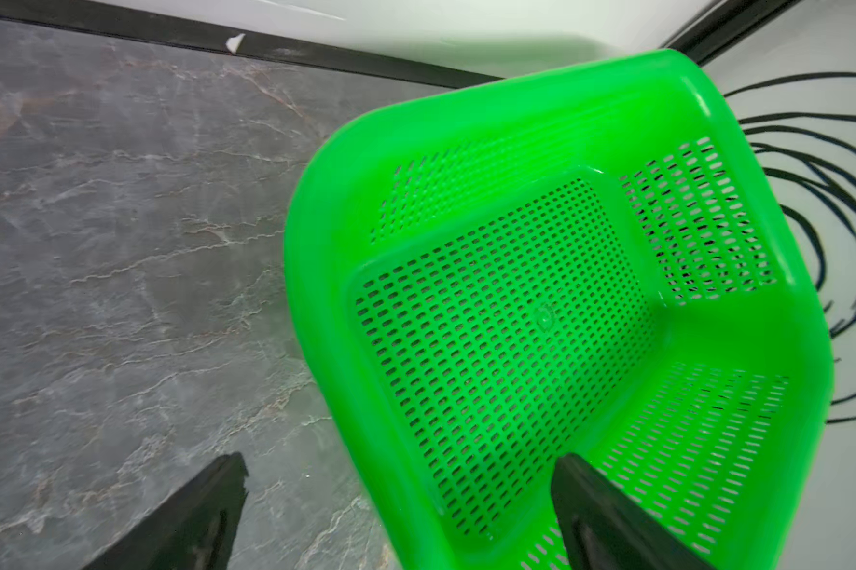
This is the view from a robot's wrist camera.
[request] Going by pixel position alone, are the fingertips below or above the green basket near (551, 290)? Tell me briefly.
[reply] In the 2D image, the fingertips are below the green basket near (551, 290).
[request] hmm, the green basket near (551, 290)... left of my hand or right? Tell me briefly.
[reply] Pretty sure it's right.
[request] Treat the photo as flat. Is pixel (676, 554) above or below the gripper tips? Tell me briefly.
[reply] In the photo, pixel (676, 554) is below the gripper tips.
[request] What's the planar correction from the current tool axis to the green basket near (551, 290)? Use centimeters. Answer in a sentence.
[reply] Move the gripper 12.5 centimetres to the right and 3.5 centimetres down.
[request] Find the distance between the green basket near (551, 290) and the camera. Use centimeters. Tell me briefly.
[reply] Its depth is about 26.9 centimetres.
